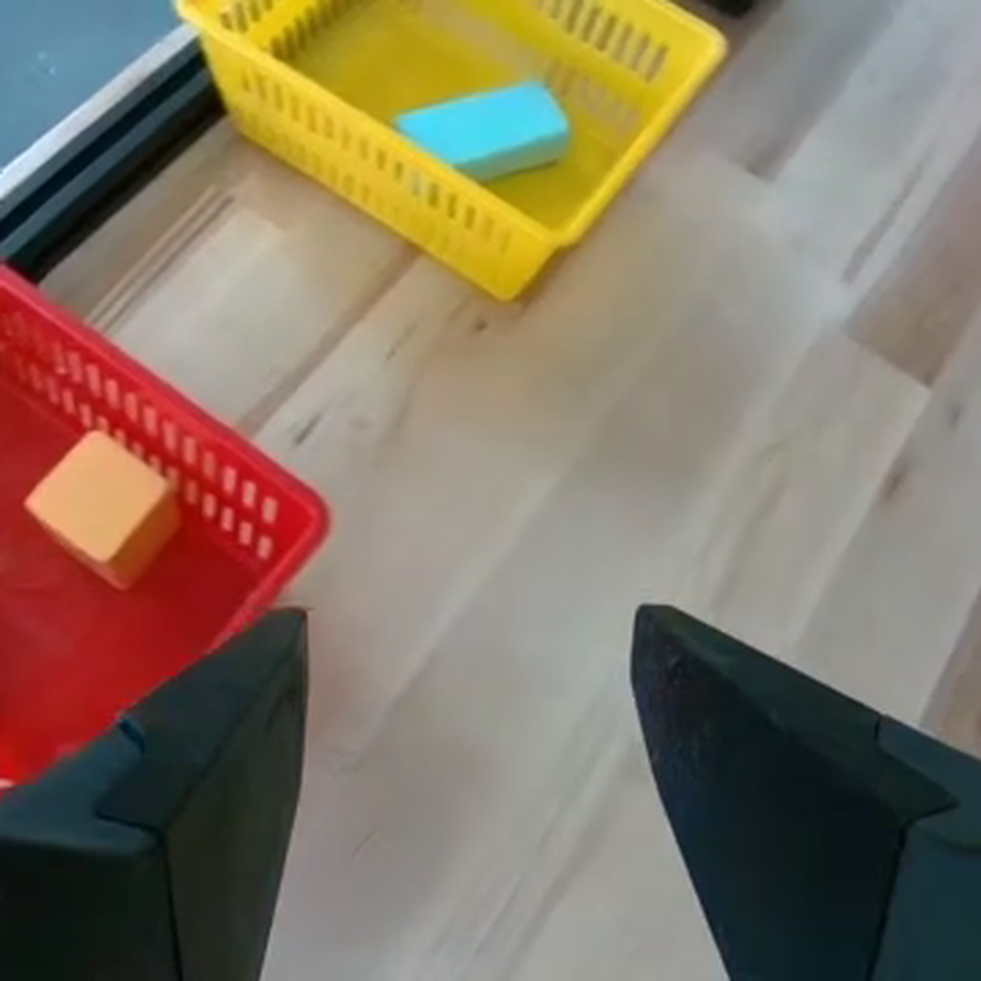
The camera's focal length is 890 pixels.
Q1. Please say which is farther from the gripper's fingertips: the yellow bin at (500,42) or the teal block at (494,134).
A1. The yellow bin.

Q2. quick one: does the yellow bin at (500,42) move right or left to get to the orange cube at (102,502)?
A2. Left.

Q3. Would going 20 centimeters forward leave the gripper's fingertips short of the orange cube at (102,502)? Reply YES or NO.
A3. NO.

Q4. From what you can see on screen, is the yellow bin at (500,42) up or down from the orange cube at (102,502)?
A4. Up.

